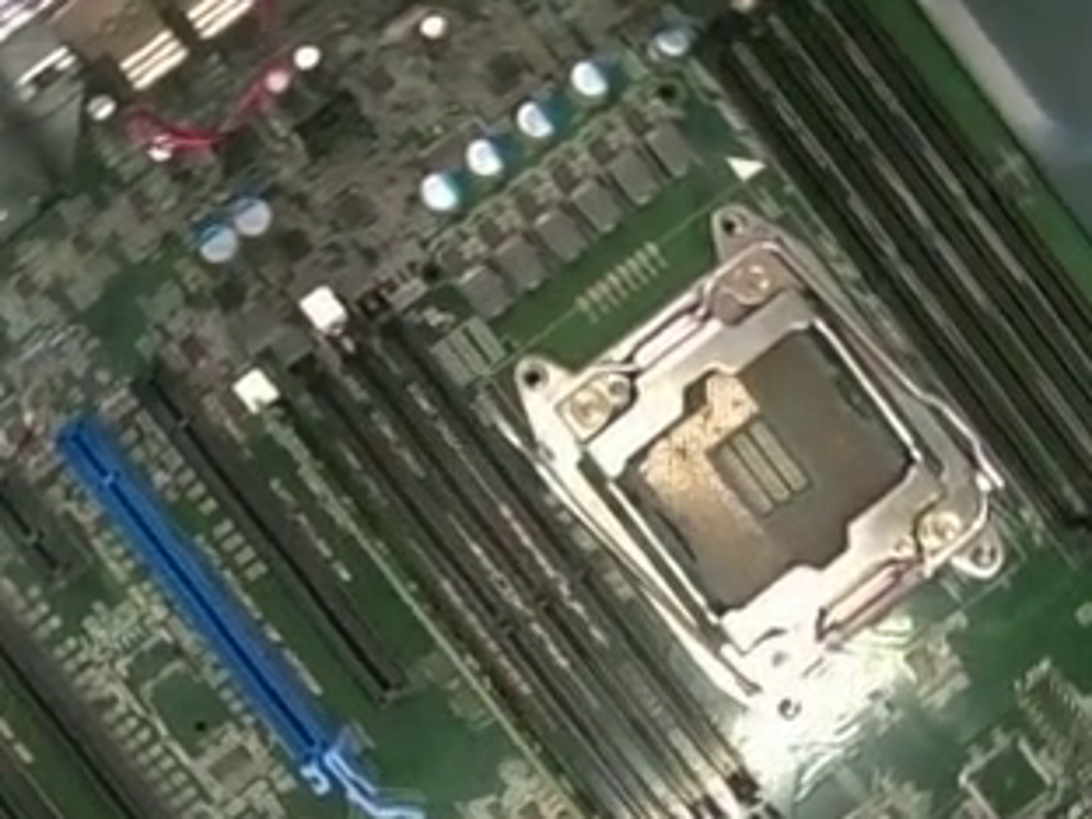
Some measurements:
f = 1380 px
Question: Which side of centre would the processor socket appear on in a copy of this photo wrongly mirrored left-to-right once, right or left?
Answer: Left.

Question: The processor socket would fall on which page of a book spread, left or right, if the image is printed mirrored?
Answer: Left.

